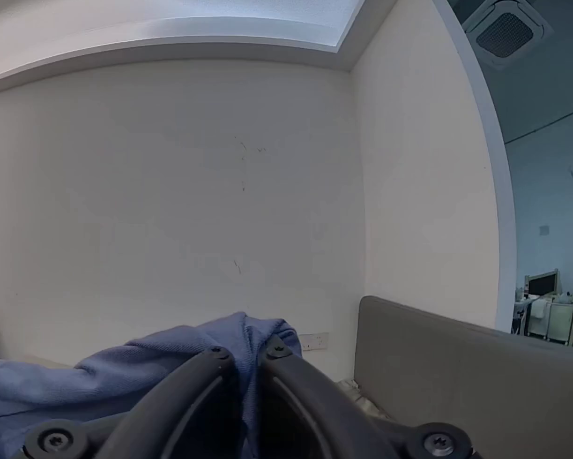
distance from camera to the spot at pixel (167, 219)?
about 123.4 cm
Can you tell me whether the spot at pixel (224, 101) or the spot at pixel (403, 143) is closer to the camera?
the spot at pixel (403, 143)
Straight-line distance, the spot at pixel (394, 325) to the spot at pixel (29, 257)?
about 193.1 cm
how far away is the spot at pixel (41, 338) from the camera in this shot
about 100.5 cm
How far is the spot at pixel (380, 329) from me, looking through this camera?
about 112.1 cm
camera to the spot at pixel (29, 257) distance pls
about 103.2 cm
